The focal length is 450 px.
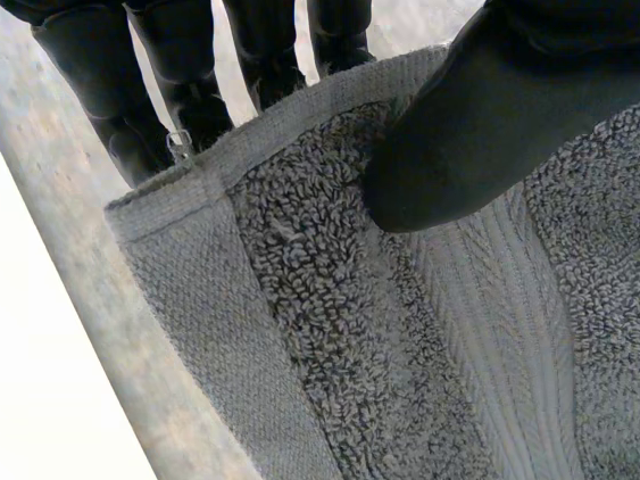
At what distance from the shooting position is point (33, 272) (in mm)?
630

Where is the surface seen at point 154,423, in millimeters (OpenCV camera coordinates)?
(-246, 273, 654)

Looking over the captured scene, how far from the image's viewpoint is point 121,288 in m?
0.662

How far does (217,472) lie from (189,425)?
8.2 cm

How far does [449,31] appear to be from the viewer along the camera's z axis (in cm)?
73.4

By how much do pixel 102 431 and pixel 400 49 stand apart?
0.730 metres

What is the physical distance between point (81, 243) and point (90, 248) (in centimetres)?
1.5

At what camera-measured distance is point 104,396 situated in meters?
0.632

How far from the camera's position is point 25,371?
0.605m

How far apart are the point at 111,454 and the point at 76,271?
0.877 feet

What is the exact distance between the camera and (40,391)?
606 mm

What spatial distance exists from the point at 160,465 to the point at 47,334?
25.1cm

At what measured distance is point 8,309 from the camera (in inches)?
24.06

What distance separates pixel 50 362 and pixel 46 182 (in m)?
0.263

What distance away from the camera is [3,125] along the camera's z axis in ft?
2.169

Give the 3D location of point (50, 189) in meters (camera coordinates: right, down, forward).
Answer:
(-0.402, -0.076, 0.662)

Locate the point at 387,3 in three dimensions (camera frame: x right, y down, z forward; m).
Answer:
(0.108, -0.380, 0.720)

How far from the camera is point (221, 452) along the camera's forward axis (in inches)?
26.08
